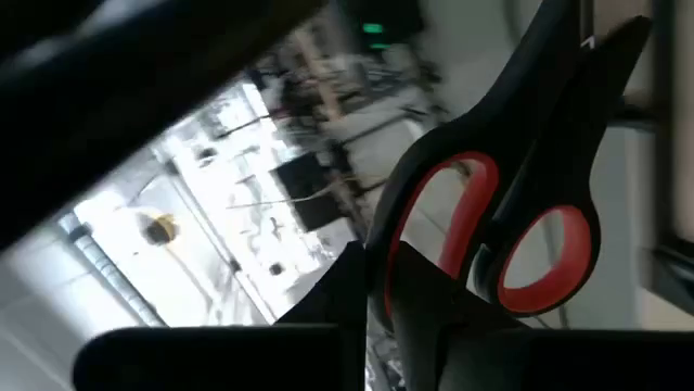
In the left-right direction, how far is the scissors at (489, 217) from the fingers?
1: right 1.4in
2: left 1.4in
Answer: 1
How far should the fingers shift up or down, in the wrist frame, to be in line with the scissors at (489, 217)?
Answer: Up 0.4in
